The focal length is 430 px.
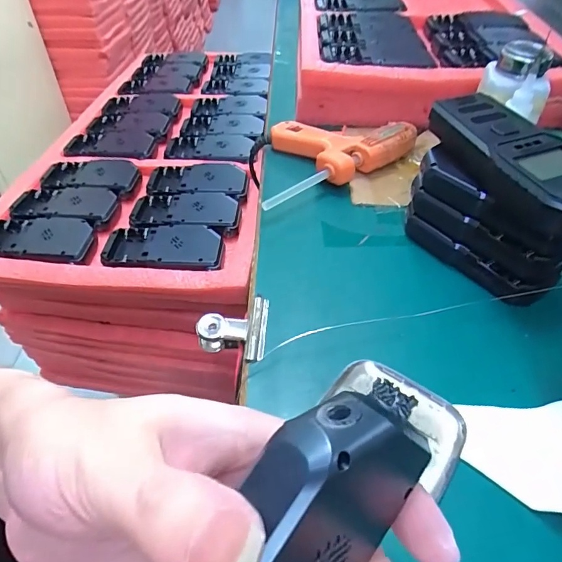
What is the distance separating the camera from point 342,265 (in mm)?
358

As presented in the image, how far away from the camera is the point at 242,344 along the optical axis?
0.284 meters

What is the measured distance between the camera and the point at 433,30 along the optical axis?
544mm

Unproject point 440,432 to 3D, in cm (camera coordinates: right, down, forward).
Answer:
(8.7, 8.2, 23.6)

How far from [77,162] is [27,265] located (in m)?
0.185

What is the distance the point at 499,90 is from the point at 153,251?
340mm

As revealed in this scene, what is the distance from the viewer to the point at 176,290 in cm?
40.4

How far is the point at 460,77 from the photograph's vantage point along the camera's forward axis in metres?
0.441

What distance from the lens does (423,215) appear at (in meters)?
0.328

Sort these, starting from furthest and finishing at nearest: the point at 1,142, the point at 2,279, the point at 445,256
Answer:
the point at 1,142 > the point at 2,279 > the point at 445,256

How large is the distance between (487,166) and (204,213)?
28.1cm

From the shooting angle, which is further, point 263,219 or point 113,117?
point 113,117

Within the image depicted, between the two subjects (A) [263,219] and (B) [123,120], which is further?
(B) [123,120]

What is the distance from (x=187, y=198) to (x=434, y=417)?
350mm

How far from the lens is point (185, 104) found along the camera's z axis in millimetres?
676

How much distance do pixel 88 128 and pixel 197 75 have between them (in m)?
0.233

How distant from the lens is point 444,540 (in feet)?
0.434

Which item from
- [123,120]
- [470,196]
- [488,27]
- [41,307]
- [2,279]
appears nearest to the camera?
[470,196]

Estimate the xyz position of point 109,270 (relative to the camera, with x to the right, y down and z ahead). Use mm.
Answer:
(-161, -10, 407)

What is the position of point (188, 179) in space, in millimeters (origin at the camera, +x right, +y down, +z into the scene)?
(-109, -120, 511)

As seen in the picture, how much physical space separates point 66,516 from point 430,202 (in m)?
0.289

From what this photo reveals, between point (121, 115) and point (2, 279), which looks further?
point (121, 115)

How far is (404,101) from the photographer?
1.497 feet
